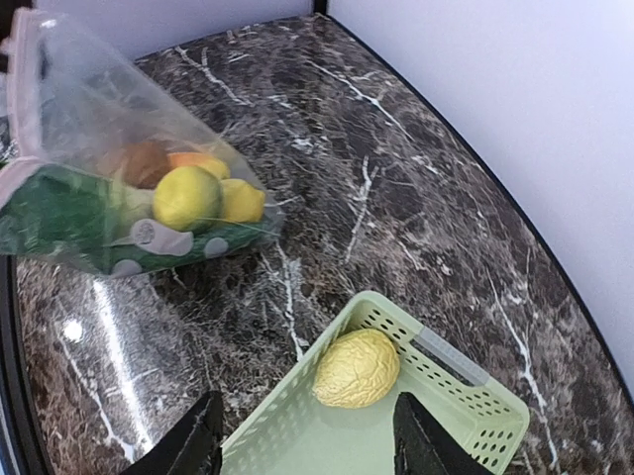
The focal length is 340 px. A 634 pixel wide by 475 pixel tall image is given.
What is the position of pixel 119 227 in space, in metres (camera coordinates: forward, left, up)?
(0.239, 0.148, 0.009)

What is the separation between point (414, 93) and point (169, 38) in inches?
20.72

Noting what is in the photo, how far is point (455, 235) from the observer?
41.6 centimetres

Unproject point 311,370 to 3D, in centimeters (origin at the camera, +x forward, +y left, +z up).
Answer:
(28.6, -0.3, -11.7)

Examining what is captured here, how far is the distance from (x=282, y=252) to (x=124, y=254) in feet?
0.617

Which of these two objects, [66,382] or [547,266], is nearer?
[66,382]

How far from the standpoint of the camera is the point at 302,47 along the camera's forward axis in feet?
1.985

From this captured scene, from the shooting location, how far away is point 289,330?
351 mm

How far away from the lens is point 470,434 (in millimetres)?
296

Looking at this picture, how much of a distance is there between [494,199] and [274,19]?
0.633 metres

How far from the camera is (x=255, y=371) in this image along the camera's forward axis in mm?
328

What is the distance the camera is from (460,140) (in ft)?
1.735

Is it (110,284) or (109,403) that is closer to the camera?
(109,403)

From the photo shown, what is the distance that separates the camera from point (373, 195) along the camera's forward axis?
439 mm

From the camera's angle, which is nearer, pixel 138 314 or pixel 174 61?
pixel 138 314

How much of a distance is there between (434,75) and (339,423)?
1.832ft

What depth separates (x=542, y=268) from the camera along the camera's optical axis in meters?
0.399

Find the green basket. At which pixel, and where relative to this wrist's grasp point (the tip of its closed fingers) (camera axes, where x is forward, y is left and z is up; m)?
(297, 436), offset (0.202, 0.010, -0.144)
